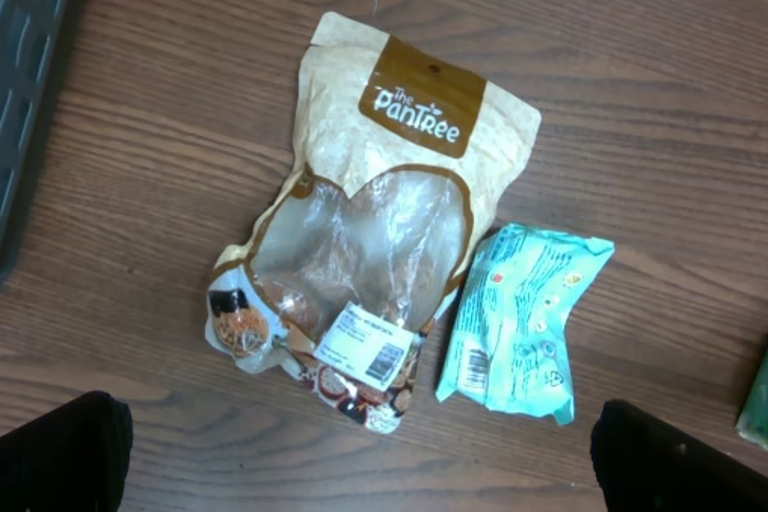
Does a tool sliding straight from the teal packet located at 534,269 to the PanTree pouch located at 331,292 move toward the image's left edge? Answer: yes
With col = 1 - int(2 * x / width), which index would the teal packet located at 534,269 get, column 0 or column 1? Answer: column 0
